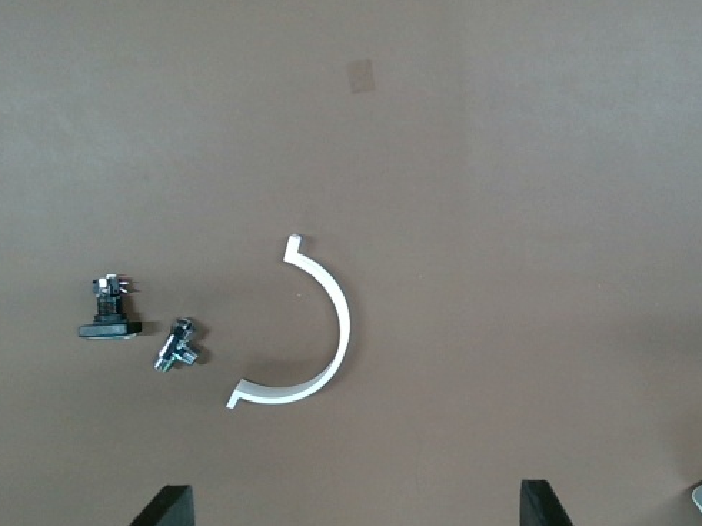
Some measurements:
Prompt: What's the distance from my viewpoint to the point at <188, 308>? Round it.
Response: 59 cm

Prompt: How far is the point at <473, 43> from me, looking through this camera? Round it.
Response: 53 cm

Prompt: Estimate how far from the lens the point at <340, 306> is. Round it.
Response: 56 cm

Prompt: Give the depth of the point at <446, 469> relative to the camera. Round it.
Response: 59 cm

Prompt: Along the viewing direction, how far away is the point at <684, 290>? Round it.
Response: 54 cm

